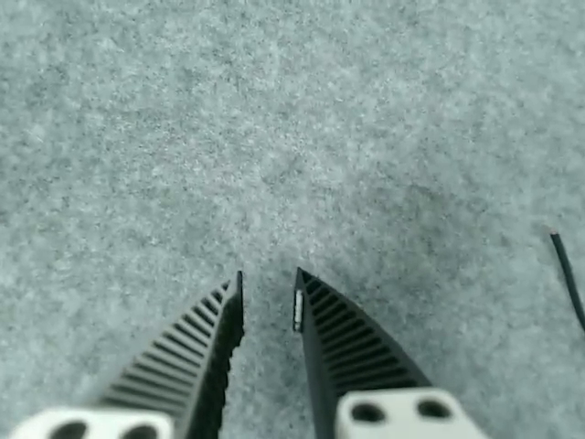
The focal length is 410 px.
At what distance from the camera does point (x=254, y=364) appear?
[A] 95 centimetres [B] 16 centimetres [C] 52 centimetres [D] 28 centimetres
Answer:
B
Estimate how far from the lens point (x=490, y=424) is.
[A] 33 centimetres [B] 16 centimetres
Answer:
B
What distance is point (x=103, y=178) from the camera at?
[A] 8 centimetres [B] 16 centimetres
Answer:
B
Give me the direct distance from point (x=320, y=246) to point (x=254, y=364).
[A] 5 centimetres [B] 10 centimetres [C] 19 centimetres [D] 37 centimetres
Answer:
A
Next, the distance between point (x=314, y=206) and point (x=61, y=401).
[A] 3 centimetres [B] 12 centimetres [C] 6 centimetres
Answer:
B
Does point (x=320, y=246) sit beyond the 10 centimetres mark from the camera?
[A] No [B] Yes
Answer:
B
please estimate depth for point (x=314, y=206)
[A] 3 centimetres [B] 5 centimetres [C] 10 centimetres [D] 17 centimetres
Answer:
D
depth from camera for point (x=29, y=399)
[A] 8 centimetres [B] 14 centimetres
Answer:
B
